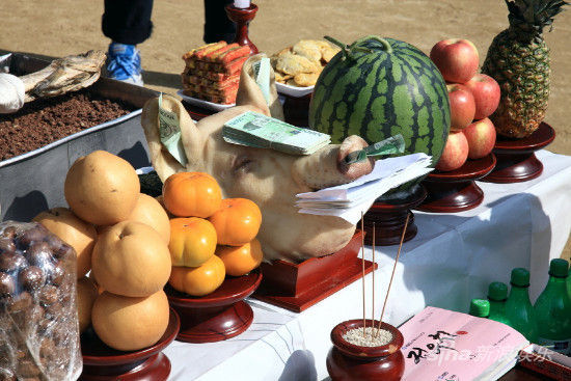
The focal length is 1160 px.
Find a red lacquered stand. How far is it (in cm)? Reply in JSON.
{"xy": [310, 277], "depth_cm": 179.3}
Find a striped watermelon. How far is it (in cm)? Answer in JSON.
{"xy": [382, 96], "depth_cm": 191.1}
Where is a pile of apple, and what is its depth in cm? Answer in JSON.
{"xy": [466, 103], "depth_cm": 207.8}
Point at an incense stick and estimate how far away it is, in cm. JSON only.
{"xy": [362, 274], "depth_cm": 173.9}
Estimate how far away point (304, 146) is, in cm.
169.6
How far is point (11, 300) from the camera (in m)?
1.398
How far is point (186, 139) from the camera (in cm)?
177.2
